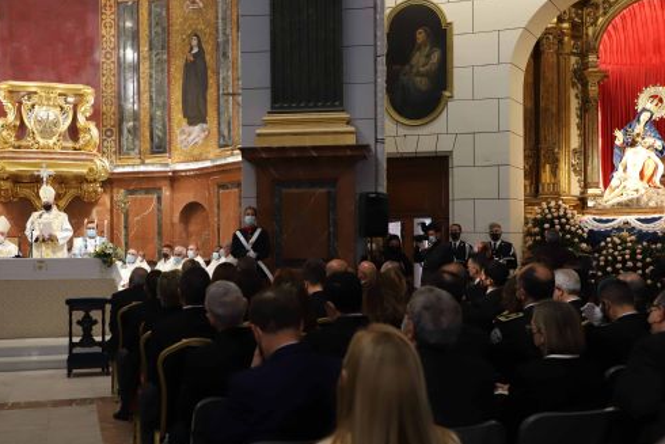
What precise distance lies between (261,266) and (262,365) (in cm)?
578

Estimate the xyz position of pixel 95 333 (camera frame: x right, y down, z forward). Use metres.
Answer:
(-2.94, 1.38, 11.07)

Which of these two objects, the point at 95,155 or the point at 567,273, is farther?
the point at 95,155

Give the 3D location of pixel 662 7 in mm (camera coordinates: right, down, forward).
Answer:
(5783, -3753, 16162)

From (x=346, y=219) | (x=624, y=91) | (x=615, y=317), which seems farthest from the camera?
(x=624, y=91)

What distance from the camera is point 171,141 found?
18.8 m

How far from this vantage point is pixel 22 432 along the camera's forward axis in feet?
21.9

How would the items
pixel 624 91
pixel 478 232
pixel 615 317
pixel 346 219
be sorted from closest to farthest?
pixel 615 317
pixel 346 219
pixel 478 232
pixel 624 91

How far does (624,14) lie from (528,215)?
167 inches

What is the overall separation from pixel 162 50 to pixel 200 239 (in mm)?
4064

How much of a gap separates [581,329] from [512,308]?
5.91 feet

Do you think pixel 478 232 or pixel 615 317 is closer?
pixel 615 317

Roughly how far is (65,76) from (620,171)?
11.3 metres

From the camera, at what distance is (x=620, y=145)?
1578 cm

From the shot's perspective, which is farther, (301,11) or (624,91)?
(624,91)

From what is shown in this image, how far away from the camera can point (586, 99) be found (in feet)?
53.8

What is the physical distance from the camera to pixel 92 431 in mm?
6753

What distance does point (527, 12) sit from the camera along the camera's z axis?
13.6 meters

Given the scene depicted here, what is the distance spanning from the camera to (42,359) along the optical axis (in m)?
9.87

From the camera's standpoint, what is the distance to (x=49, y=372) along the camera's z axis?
31.6 ft

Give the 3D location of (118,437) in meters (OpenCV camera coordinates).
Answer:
(-1.57, 1.59, 6.56)

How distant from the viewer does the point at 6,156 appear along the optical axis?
692 inches

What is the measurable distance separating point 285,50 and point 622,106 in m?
9.06
